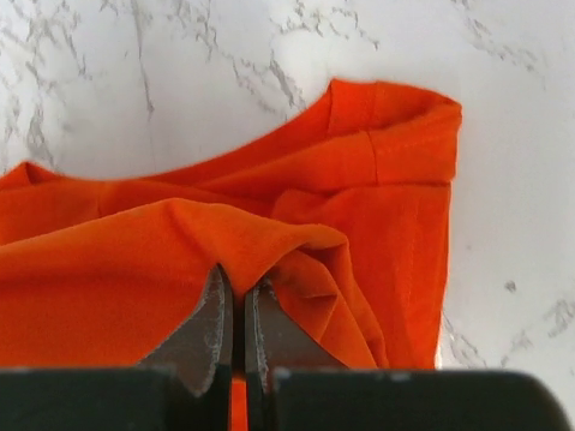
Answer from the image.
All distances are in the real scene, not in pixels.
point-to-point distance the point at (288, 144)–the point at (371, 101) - 4.7 cm
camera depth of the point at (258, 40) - 25.5 cm
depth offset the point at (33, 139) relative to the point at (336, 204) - 3.5 cm
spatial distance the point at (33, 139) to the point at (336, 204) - 18.3 cm
